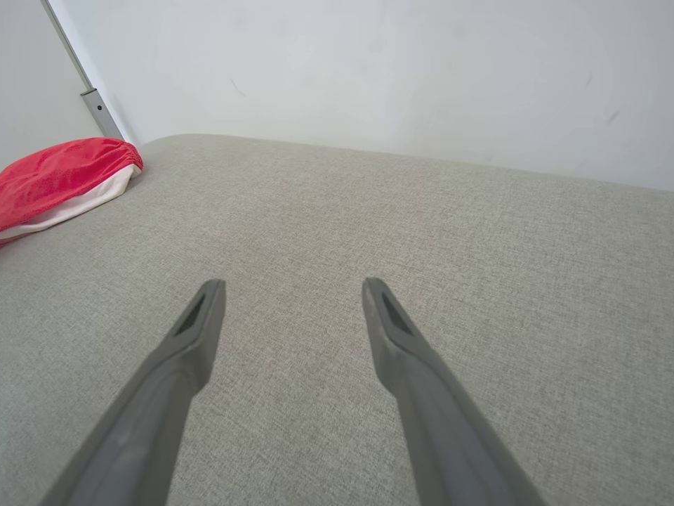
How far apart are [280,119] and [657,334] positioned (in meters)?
0.57

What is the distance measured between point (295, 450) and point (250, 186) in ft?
0.80

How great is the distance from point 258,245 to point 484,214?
164 mm

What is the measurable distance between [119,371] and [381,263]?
172 millimetres

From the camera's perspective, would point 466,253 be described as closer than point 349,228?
Yes

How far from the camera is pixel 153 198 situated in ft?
1.11

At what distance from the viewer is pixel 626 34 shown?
1.064 ft

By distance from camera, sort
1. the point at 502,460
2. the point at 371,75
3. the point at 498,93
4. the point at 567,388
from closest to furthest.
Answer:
the point at 502,460 < the point at 567,388 < the point at 498,93 < the point at 371,75

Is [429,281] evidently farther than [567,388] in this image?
Yes

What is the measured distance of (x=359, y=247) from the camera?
0.777 feet

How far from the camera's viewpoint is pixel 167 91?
0.72m

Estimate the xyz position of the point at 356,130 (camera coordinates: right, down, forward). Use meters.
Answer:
(0.029, -0.191, 0.538)

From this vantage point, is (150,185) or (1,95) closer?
(150,185)

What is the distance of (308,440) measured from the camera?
0.15 m

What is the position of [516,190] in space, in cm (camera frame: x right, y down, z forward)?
(14.0, -4.9, 28.0)

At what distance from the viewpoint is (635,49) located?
328mm

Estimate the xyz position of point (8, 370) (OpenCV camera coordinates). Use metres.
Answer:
(-0.224, 0.081, 0.207)

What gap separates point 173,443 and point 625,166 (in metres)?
0.50

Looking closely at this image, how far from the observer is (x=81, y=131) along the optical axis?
0.81m

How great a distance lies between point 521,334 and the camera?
0.18 m

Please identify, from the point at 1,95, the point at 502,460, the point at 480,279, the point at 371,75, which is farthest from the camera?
the point at 1,95

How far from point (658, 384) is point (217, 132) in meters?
0.75

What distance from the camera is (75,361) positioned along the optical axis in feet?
0.66
